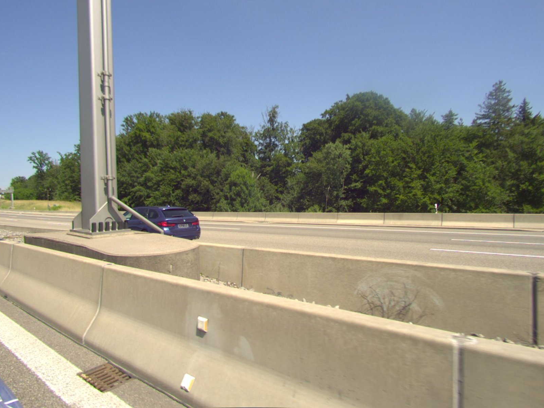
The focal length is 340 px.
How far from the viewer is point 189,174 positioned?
2573 inches

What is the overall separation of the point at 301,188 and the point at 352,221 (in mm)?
37073

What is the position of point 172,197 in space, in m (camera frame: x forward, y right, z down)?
(63.94, -18.99, -1.23)

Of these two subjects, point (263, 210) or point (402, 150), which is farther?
point (263, 210)

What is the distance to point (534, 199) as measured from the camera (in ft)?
146

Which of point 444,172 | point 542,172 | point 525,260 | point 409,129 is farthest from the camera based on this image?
point 409,129

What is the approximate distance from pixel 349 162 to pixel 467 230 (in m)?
44.1

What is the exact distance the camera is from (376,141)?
55101mm

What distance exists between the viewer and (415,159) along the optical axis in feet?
174

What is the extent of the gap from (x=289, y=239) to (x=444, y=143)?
44801mm

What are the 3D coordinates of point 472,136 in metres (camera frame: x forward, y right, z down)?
(55.23, 31.48, -10.34)

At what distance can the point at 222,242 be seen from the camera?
921cm

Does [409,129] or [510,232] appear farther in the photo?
[409,129]

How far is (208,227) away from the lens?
9.45m

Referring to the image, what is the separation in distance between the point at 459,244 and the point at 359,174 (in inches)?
1890

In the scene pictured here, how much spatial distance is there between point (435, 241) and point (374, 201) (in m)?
43.1

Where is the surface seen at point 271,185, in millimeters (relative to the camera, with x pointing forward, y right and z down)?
(78262, -188, -4252)

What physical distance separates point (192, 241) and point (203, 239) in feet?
1.59

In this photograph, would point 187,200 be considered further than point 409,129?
Yes

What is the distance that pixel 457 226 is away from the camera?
20336mm

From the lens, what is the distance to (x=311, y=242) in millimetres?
13597

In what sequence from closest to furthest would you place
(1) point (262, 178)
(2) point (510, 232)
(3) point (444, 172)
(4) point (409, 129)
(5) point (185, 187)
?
1. (2) point (510, 232)
2. (3) point (444, 172)
3. (4) point (409, 129)
4. (5) point (185, 187)
5. (1) point (262, 178)

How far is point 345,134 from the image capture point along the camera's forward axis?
6791 cm
